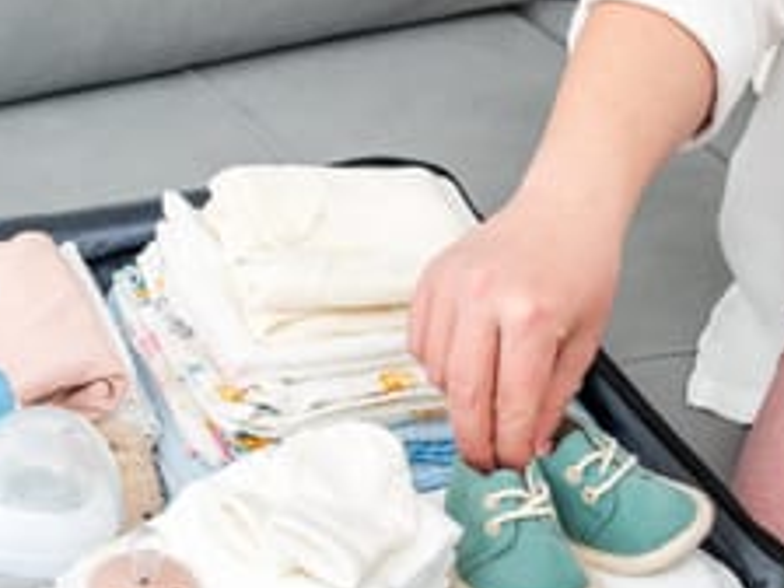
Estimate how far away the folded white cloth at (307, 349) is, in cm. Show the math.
Opposite edges: (156, 227), (409, 360)
Real size across the view ≈ 14.9 cm
Size in the image = √((409 − 156)² + (360 − 227)²) = 286 px
Focal length ≈ 1690 px
Depth = focal length × real size / size in the image = 1690 × 14.9 / 286 = 88.0 cm
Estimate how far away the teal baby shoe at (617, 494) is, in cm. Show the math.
Opposite edges: (541, 459), (689, 556)
Real size across the view ≈ 8.6 cm
Size in the image = √((689 − 541)² + (556 − 459)²) = 177 px
Depth = focal length × real size / size in the image = 1690 × 8.6 / 177 = 82.1 cm
